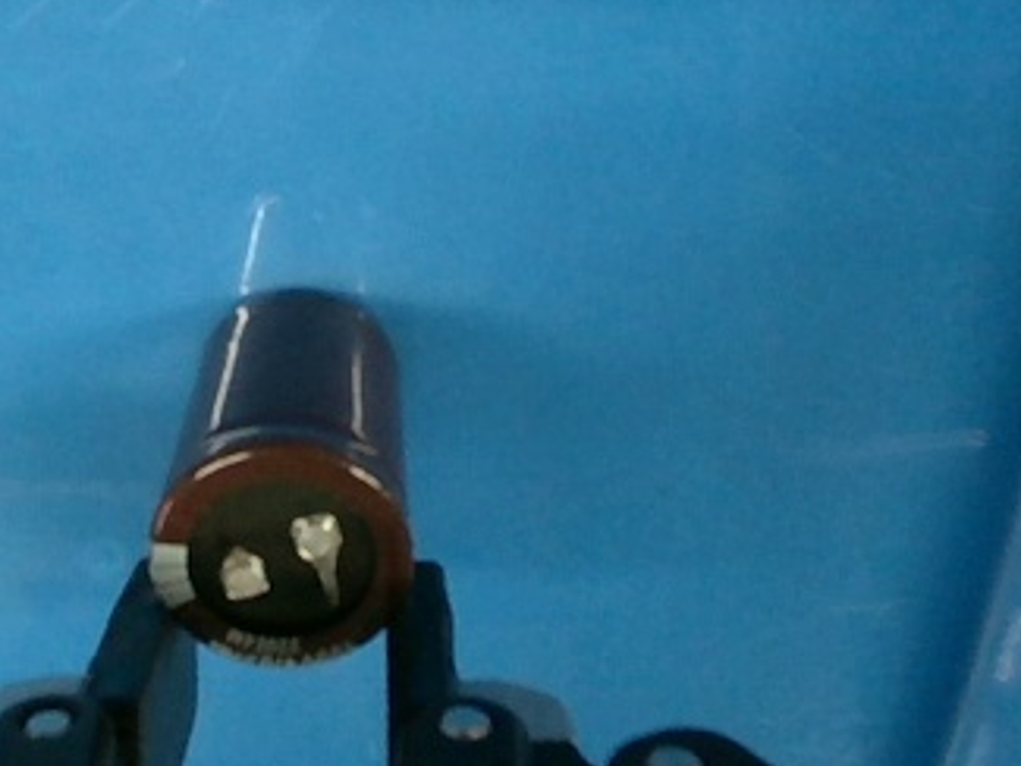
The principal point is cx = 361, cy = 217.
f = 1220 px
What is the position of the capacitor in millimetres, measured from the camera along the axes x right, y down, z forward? (-8, 26, 134)
